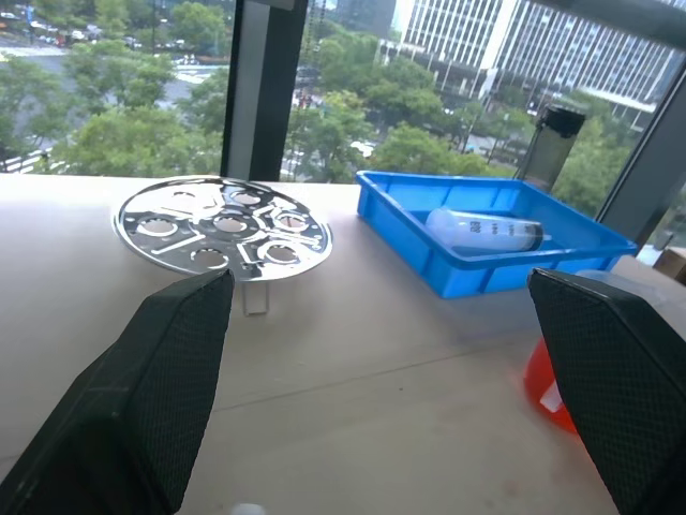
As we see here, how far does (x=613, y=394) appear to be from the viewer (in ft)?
0.23

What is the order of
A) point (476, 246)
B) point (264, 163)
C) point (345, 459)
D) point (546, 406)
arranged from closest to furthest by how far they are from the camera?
point (345, 459)
point (546, 406)
point (476, 246)
point (264, 163)

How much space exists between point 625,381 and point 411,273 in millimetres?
391

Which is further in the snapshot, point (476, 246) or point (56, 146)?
point (56, 146)

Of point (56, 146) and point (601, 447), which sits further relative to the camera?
point (56, 146)

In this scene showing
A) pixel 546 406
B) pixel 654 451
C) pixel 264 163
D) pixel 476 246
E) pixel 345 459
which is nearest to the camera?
pixel 654 451

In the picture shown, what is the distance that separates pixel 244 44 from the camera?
0.62 metres

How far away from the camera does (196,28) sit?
753mm

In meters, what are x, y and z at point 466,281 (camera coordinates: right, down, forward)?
(0.126, 0.022, 0.436)

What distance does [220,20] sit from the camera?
2.383ft

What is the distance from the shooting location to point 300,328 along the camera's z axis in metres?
0.34

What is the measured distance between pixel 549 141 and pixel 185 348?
0.71m

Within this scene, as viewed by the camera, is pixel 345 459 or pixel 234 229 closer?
pixel 345 459

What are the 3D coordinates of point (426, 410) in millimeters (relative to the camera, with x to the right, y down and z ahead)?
(57, 105, 294)

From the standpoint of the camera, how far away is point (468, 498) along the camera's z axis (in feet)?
0.79

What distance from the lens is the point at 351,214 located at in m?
0.55

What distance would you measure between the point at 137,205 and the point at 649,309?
358mm

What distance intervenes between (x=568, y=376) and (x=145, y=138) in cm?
93.6

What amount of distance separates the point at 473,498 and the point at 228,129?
64.5 centimetres

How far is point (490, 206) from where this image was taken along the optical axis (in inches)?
26.73

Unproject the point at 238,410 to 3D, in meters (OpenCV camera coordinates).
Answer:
(-0.064, 0.091, 0.256)

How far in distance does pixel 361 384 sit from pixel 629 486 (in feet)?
0.79

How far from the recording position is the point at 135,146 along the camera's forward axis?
0.86 metres
